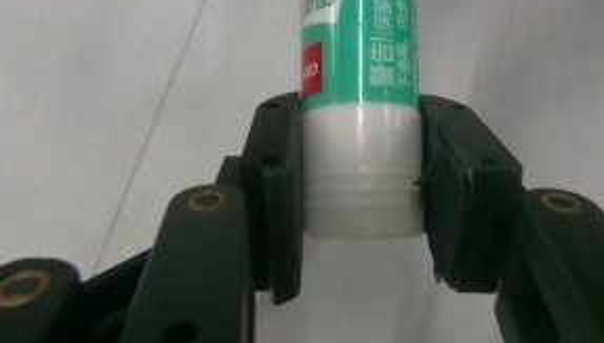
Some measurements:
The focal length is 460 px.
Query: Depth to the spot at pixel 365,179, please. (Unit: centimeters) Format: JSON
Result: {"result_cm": 7.8}
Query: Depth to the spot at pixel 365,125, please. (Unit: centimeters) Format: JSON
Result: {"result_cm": 7.8}
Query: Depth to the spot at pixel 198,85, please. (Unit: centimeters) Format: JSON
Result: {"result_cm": 13.4}
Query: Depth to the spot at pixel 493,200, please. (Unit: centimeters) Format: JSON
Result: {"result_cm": 6.8}
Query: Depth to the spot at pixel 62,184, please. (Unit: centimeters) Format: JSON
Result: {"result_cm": 12.7}
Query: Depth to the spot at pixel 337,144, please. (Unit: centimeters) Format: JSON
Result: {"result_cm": 7.9}
